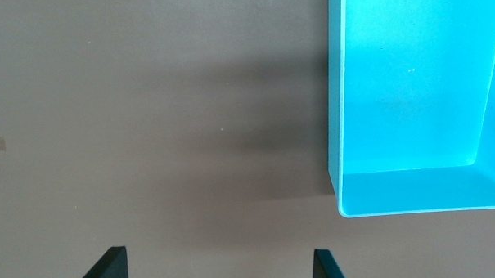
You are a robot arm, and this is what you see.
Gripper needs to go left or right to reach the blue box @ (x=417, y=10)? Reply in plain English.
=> Aligning the TCP with the blue box @ (x=417, y=10) requires a shift to the right.
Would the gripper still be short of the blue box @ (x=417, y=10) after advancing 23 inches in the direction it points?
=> No
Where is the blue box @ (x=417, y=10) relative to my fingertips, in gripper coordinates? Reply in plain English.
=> The fingertips will meet the blue box @ (x=417, y=10) after a gripper-frame move of 9.3 inches right, 7.9 inches up and 10.4 inches forward.
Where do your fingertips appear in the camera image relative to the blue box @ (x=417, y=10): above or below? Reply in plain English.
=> The fingertips appear below the blue box @ (x=417, y=10) in the camera image.
